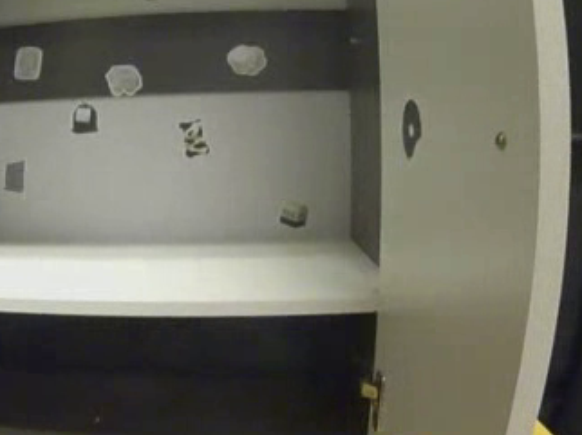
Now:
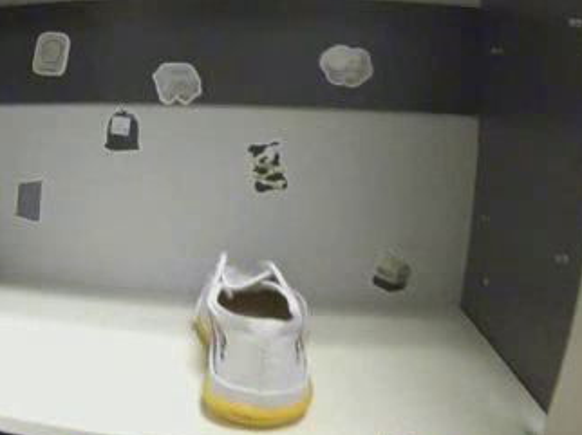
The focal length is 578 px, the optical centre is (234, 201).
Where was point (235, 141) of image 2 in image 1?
[169, 121]
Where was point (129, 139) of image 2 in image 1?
[89, 125]
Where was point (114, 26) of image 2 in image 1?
[74, 40]
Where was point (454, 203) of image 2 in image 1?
[337, 156]
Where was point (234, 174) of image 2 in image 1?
[169, 145]
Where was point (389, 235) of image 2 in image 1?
[290, 184]
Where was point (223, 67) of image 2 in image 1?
[156, 67]
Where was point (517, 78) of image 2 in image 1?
[364, 58]
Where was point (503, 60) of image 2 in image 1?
[358, 47]
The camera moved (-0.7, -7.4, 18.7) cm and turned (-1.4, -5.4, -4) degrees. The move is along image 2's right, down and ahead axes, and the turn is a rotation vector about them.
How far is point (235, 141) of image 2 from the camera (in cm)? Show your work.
Match in image 1: (169, 121)
Lens distortion: too large to triangulate
Estimated depth: about 54.7 cm
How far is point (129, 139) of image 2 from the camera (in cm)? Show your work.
Match in image 1: (89, 125)
Lens distortion: too large to triangulate
Estimated depth: about 56.1 cm
